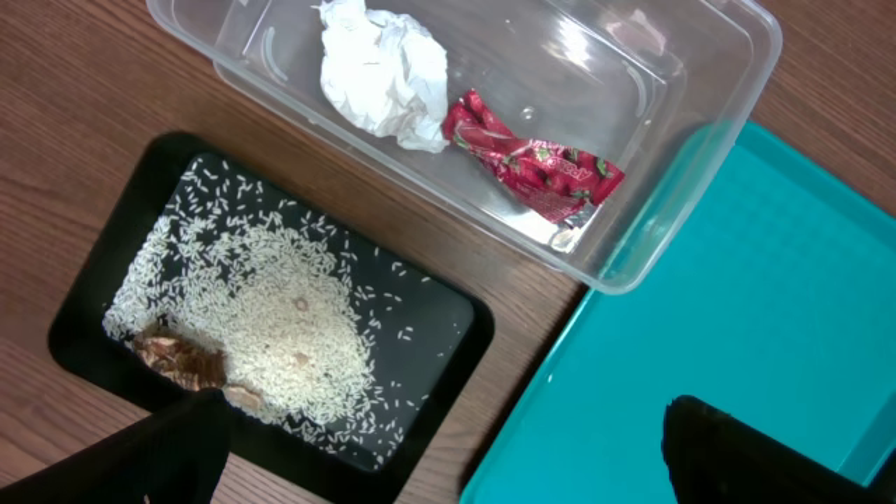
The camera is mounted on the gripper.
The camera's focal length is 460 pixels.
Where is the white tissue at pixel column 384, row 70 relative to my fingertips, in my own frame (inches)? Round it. 2 inches to the left, then 2 inches up, then 10 inches forward
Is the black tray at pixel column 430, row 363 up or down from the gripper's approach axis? Down
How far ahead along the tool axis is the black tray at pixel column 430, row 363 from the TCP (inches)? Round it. 9 inches
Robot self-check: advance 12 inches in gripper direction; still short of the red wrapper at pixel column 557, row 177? No
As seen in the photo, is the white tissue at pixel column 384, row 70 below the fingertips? No
